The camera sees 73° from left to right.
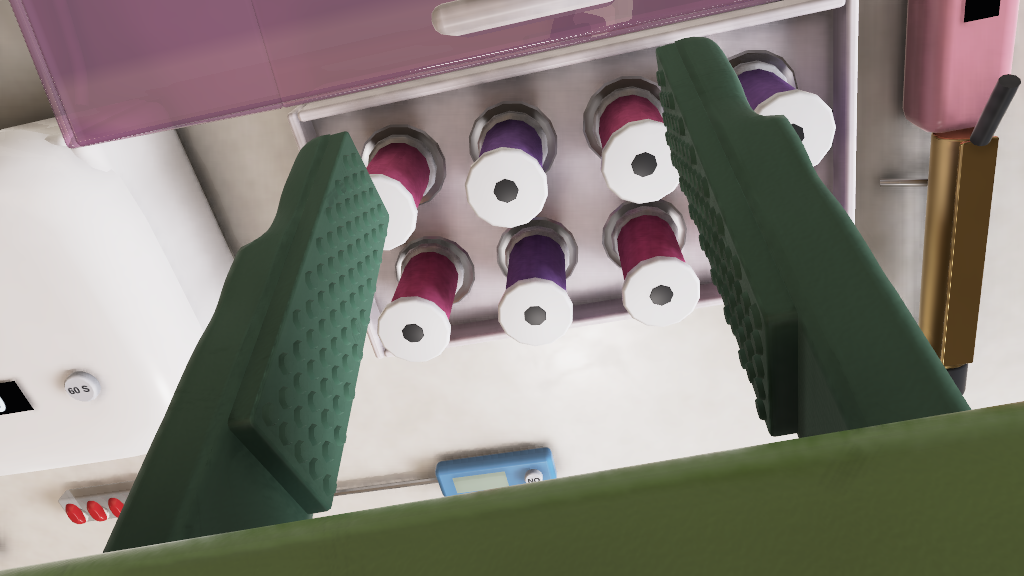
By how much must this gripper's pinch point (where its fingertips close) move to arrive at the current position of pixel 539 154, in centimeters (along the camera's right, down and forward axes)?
(1.2, -2.2, 15.1)

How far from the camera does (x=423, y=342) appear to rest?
1.007 feet

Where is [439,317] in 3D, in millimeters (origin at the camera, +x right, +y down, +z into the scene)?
(-32, 13, 300)

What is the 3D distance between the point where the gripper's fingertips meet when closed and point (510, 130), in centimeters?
15.7

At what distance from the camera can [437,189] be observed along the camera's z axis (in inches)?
13.19

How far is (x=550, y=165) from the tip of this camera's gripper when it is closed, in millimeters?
187

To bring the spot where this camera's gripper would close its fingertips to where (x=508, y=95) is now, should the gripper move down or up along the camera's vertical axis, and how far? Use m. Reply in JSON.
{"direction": "up", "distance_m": 0.052}

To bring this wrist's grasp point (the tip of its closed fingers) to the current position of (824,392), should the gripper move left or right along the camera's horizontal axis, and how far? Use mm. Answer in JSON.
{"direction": "right", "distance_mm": 31}

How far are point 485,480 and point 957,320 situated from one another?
11.45 inches

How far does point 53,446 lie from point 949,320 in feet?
1.528

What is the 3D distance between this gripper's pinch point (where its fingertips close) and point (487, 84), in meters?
0.178

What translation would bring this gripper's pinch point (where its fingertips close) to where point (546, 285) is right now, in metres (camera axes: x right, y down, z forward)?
(0.015, 0.034, 0.148)

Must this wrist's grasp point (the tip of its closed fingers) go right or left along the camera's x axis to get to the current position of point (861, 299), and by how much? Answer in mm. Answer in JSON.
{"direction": "right", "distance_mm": 36}

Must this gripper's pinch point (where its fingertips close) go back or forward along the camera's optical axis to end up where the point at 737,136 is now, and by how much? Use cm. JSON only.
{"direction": "back", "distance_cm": 4.7}

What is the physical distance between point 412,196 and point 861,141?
0.236 metres

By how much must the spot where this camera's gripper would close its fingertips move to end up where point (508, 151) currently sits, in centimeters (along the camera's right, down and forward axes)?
(-0.1, -1.7, 12.2)

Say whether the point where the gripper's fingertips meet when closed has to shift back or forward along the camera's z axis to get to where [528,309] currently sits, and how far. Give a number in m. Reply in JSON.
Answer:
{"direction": "forward", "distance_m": 0.154}

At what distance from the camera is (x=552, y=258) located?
0.320 m

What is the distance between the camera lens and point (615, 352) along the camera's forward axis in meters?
0.424

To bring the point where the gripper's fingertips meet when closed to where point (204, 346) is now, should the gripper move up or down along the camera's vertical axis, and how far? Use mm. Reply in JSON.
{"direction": "down", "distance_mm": 43}
